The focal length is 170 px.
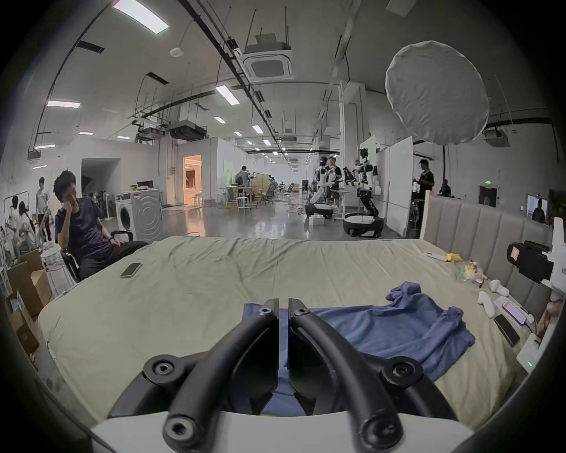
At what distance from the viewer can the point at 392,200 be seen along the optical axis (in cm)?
290.5

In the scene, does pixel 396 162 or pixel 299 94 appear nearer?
pixel 396 162

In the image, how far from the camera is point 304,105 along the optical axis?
5974 mm

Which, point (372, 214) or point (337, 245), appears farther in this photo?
point (372, 214)

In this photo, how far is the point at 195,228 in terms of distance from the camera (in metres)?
3.432

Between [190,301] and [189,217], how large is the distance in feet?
15.812

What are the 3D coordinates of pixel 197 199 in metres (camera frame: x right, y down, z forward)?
(-3.526, -1.161, 6.331)

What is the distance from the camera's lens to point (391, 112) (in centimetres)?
511.2

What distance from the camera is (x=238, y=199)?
5295 millimetres

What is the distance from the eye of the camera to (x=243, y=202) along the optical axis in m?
5.332

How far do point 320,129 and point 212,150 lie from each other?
487.3 centimetres

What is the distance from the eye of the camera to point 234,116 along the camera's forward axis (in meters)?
6.265

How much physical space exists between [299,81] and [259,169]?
415.6cm

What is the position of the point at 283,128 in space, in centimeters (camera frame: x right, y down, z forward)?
(0.1, -476.5, 721.0)

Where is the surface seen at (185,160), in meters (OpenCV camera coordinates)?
(-4.511, -3.107, 6.562)

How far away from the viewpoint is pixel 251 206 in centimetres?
578.9

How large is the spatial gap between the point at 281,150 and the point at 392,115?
531.9cm

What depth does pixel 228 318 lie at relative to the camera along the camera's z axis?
404 millimetres

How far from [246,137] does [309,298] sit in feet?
26.950

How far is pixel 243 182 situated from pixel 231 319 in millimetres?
6139

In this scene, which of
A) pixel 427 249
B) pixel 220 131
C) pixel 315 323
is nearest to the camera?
pixel 315 323

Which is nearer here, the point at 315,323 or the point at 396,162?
the point at 315,323

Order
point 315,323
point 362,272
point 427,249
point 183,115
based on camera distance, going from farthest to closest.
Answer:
1. point 183,115
2. point 427,249
3. point 362,272
4. point 315,323
